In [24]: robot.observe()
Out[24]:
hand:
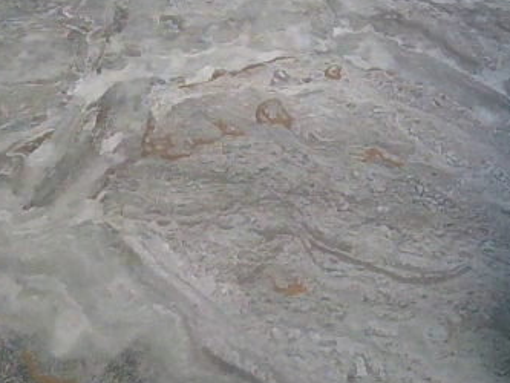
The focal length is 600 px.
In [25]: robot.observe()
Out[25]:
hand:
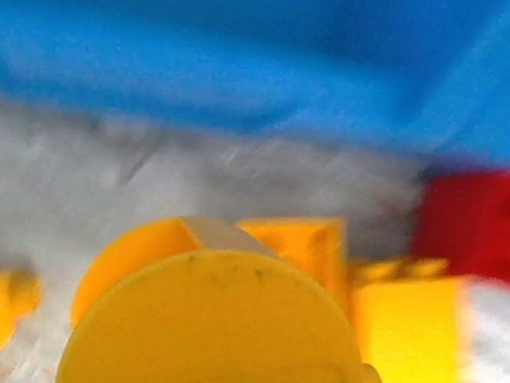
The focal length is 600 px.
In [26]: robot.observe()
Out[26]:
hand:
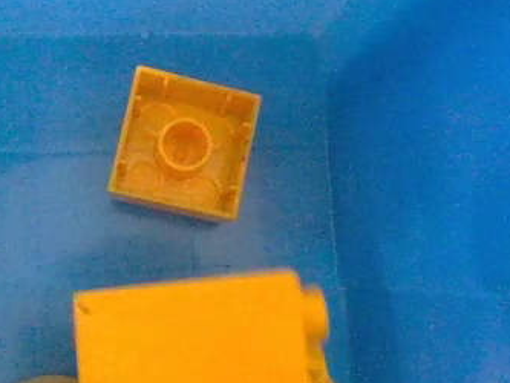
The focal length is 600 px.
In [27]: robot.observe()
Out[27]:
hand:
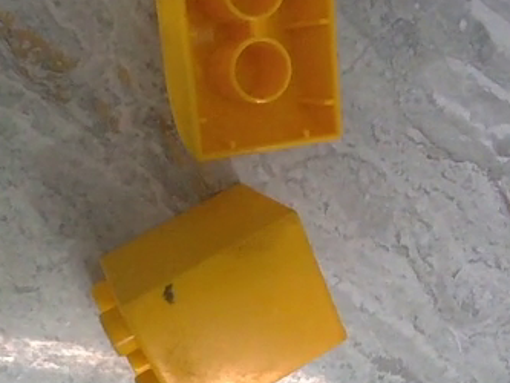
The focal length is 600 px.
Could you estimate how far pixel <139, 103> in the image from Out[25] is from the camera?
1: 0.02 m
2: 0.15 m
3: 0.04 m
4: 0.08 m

2

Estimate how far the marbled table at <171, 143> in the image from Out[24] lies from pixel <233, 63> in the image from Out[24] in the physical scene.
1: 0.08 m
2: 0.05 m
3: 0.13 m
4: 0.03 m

2

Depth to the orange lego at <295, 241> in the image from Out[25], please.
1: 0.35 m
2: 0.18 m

2

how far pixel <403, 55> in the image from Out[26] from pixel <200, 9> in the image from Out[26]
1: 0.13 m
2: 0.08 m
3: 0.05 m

3

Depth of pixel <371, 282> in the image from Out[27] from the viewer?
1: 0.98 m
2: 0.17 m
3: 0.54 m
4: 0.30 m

2

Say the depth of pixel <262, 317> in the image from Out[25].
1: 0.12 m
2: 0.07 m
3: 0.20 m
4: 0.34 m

2

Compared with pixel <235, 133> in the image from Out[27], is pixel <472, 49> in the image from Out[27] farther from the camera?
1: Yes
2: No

1

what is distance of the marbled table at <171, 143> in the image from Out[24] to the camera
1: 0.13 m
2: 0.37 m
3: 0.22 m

3

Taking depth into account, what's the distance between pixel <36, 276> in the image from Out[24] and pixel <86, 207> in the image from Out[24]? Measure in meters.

0.03 m

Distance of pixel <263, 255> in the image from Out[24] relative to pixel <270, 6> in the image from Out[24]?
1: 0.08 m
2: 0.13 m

2

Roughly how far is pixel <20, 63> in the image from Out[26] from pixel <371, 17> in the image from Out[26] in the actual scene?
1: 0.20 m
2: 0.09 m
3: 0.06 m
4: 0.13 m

2

